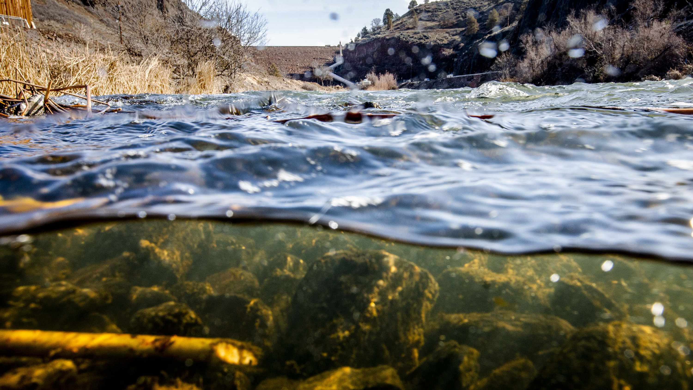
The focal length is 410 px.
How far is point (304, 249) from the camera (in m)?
0.886
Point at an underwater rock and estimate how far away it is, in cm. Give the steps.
Location: (360, 312)
Edge pixels: (286, 334), (437, 288)
Span in the image = sqrt((437 - 286)**2 + (334 - 288)**2) = 158 px
Actual span ~ 28.0 cm
Depth = focal length * actual span / span in the image = 410 * 28.0 / 158 = 72.7 cm
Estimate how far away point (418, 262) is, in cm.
81.0
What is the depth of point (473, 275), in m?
0.830
